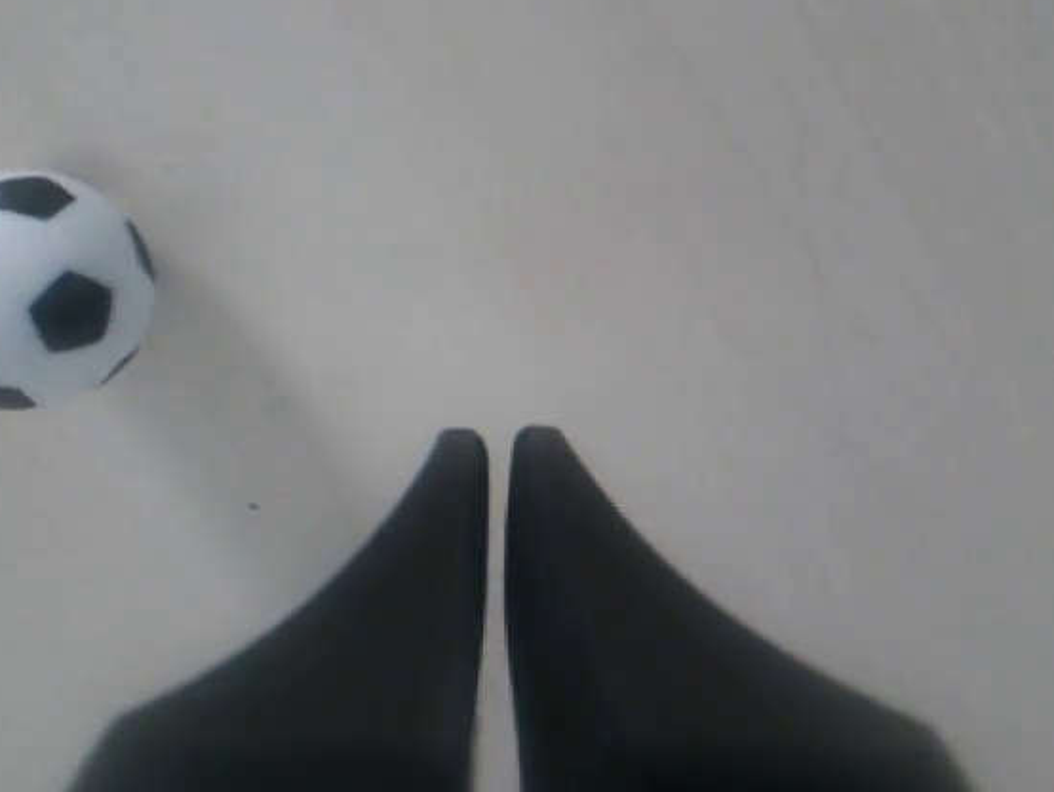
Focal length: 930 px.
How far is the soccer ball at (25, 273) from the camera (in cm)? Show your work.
True span: about 3.3 cm
Edges: (25, 174), (25, 408)
Span in the image = 408 - 174 = 234 px
Depth = focal length * true span / span in the image = 930 * 3.3 / 234 = 13.1 cm
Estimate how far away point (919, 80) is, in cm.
12.9
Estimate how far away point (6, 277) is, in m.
0.124
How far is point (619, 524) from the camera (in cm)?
9.1
